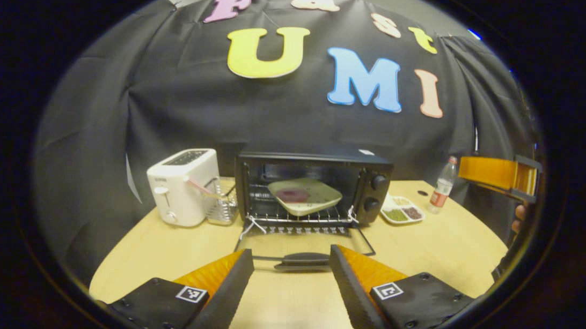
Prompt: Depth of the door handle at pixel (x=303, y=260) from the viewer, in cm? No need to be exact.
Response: About 27 cm.

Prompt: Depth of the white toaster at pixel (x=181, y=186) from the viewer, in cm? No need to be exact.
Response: About 33 cm.

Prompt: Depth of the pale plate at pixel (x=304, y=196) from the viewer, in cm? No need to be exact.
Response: About 43 cm.

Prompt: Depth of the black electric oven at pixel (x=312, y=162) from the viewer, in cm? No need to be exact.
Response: About 34 cm.

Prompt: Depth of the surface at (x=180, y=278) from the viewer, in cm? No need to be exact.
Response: About 7 cm.

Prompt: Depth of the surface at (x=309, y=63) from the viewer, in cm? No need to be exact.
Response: About 57 cm.

